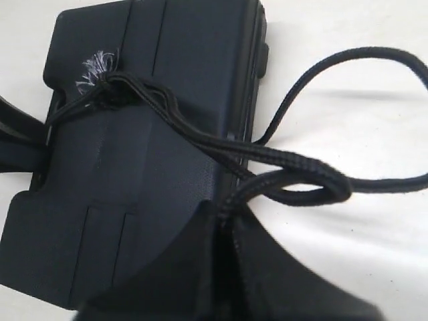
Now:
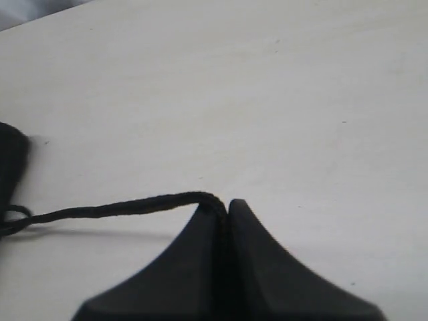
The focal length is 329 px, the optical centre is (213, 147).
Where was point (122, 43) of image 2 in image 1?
out of view
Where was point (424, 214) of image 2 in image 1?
out of view
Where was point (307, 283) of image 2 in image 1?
on the gripper
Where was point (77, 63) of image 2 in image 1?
out of view
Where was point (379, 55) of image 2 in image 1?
out of view
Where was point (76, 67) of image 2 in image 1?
out of view
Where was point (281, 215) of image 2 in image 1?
out of view
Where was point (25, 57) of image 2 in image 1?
out of view
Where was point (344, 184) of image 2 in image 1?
out of view
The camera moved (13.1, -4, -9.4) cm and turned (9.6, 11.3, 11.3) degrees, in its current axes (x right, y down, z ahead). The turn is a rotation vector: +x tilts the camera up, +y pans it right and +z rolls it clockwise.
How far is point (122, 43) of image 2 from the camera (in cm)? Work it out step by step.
Match in image 1: out of view, so can't triangulate
Estimated depth ≈ 46.7 cm
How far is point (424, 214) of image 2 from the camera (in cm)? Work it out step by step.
Match in image 1: out of view, so can't triangulate
Estimated depth ≈ 28.0 cm
